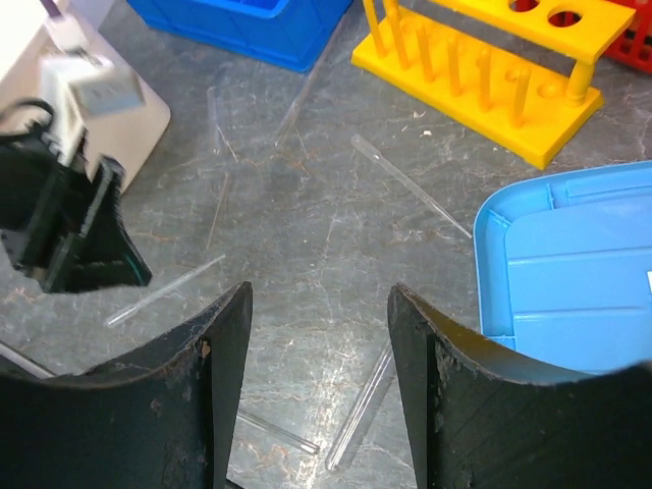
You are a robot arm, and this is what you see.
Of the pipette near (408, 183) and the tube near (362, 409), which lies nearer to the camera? the tube
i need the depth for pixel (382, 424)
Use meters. 0.309 meters
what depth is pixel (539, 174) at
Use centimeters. 33.0 centimeters
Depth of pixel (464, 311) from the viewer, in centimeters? 31.6 centimeters
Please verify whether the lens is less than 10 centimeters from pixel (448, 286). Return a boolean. false
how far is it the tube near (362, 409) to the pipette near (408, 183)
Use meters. 0.200 meters
